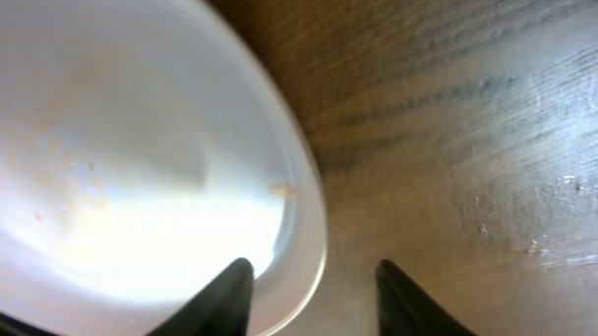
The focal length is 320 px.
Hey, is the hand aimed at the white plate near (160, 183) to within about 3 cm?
no

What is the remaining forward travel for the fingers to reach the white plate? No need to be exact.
3 cm

